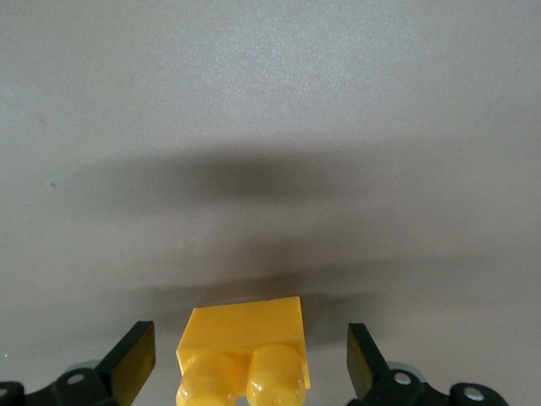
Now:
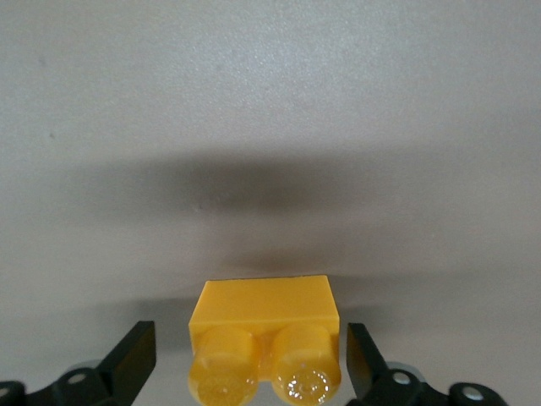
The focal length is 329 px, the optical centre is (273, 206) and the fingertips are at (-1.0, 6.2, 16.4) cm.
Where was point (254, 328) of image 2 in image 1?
[232, 351]
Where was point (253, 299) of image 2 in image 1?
[233, 323]
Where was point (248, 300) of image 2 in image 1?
[228, 325]
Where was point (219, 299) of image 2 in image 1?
[203, 326]
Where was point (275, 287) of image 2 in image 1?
[254, 310]
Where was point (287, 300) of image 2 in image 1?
[263, 323]
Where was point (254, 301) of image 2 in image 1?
[234, 325]
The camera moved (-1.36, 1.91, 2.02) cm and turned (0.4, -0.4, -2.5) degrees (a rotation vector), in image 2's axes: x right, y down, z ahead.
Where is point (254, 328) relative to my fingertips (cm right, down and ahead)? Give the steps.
Match in image 1: (232, 351)
Lens distortion: small
Corrected for the turn = (232, 351) rotated by (-0.4, 0.4, 2.5) degrees = (228, 352)
Shift in x = 228 − 254 = -26 px
Pixels from centre = 228 − 273 = -45 px
Depth = (focal length × move right − pixels from centre × move ahead) ÷ shift = (329 × (-1.36) − (-45) × 2.02) ÷ (-26) = (-447.44 − (-90.9)) ÷ (-26) = -356.54 ÷ (-26) = 13.7 cm
Right of the camera = (x − centre x) × depth ÷ focal length = (254 − 273) × 13.7 ÷ 329 = -0.8 cm
Down from the camera = (y − centre y) × depth ÷ focal length = (328 − 206) × 13.7 ÷ 329 = 5.1 cm
From the fingertips = (right, down, depth) − fingertips = (-0.8, 5.1, 13.7) − (-1.0, 6.2, 16.4) = (0.2, -1.1, -2.7) cm
Between the fingers? maybe
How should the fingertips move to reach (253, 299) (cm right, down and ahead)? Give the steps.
Match in image 1: (233, 323)
Lens distortion: small
Corrected for the turn = (233, 323) rotated by (-0.4, 0.4, 2.5) degrees = (230, 324)
Shift in y = 324 − 299 = 25 px
Pixels from centre = 324 − 206 = 118 px
Depth = (focal length × move down − pixels from centre × move ahead) ÷ shift = (329 × 1.91 − 118 × 2.02) ÷ 25 = (628.39 − 238.36) ÷ 25 = 390.03 ÷ 25 = 15.6 cm
Right of the camera = (x − centre x) × depth ÷ focal length = (253 − 273) × 15.6 ÷ 329 = -0.9 cm
Down from the camera = (y − centre y) × depth ÷ focal length = (299 − 206) × 15.6 ÷ 329 = 4.4 cm
From the fingertips = (right, down, depth) − fingertips = (-0.9, 4.4, 15.6) − (-1.0, 6.2, 16.4) = (0.1, -1.8, -0.8) cm
Between the fingers? no
